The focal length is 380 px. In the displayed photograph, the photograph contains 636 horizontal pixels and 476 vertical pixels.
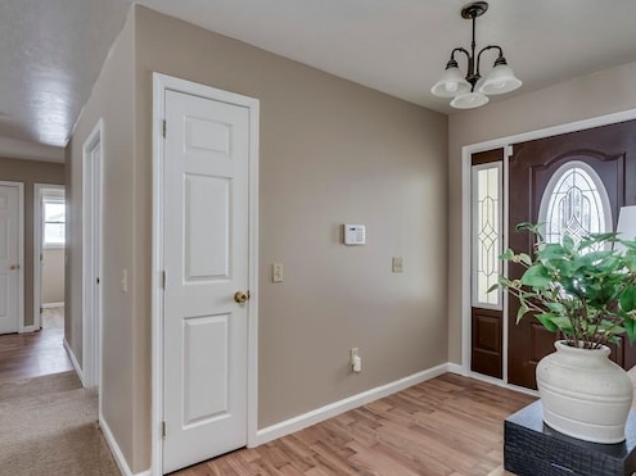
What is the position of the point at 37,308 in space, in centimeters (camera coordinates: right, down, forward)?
(-411, 103, 521)

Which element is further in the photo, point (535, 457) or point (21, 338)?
point (21, 338)

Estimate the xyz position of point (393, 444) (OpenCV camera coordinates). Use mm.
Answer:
(470, 1306, 2406)

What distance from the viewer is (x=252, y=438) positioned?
229 cm

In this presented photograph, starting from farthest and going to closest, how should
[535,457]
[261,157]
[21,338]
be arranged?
[21,338] > [261,157] > [535,457]

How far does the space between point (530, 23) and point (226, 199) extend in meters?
1.99

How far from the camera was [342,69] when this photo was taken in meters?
2.79

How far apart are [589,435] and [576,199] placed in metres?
2.64

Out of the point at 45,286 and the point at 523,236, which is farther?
the point at 45,286

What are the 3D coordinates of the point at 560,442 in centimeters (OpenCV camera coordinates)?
(55, 47, 91)

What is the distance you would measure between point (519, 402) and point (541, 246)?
2661mm

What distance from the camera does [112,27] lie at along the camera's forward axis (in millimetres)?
2086

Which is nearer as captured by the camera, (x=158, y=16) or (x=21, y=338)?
(x=158, y=16)

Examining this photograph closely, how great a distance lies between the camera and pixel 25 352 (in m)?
4.15

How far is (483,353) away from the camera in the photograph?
141 inches

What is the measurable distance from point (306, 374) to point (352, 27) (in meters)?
2.20

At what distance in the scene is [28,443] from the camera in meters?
2.23

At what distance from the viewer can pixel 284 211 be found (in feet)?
8.27

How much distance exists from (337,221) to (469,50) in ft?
4.54

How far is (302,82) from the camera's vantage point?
2.65 m

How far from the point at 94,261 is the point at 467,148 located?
11.4 ft

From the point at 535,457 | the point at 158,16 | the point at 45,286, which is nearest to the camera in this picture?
the point at 535,457

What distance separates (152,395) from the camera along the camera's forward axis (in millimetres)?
1904
